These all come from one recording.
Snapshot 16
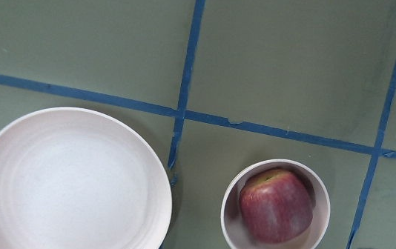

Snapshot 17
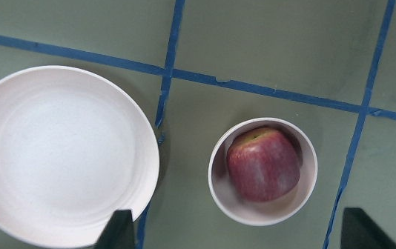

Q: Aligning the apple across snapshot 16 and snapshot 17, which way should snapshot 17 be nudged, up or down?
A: down
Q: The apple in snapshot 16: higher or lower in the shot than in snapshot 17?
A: lower
